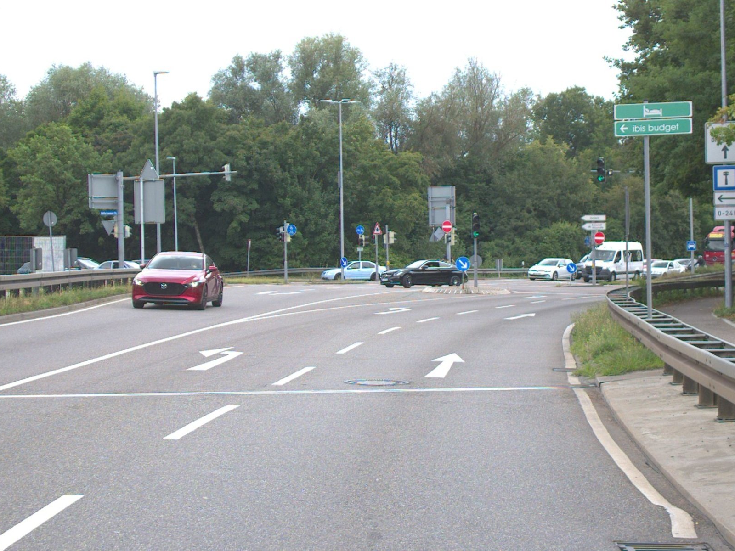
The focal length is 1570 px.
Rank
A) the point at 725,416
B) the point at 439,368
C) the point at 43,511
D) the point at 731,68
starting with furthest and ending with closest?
1. the point at 731,68
2. the point at 439,368
3. the point at 725,416
4. the point at 43,511

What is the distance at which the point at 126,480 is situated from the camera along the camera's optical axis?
10.2m

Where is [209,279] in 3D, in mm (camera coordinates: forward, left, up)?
(39319, 3957, -105)

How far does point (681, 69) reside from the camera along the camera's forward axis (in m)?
43.0

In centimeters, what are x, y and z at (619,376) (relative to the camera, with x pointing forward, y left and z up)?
(1939, -310, -124)

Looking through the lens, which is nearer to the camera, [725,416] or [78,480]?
[78,480]

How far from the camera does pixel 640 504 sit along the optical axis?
9793 millimetres

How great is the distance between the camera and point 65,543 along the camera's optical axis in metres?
7.99

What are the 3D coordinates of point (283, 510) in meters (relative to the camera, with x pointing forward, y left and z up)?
(9.22, 0.49, -1.37)

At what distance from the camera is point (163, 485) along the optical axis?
33.2ft

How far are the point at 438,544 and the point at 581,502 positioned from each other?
2027mm

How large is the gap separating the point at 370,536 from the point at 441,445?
4232mm

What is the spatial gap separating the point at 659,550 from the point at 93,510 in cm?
320

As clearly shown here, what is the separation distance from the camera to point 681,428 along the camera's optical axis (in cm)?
1363

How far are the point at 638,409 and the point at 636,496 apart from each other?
5371 mm

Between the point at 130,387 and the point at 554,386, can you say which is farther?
the point at 554,386

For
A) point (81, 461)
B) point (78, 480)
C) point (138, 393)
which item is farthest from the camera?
point (138, 393)

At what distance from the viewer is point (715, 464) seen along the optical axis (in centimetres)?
1114

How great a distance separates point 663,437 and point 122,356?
1066cm

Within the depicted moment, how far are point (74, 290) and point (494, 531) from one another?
103 ft

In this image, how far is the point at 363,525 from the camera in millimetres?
8789

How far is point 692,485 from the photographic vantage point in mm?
10347
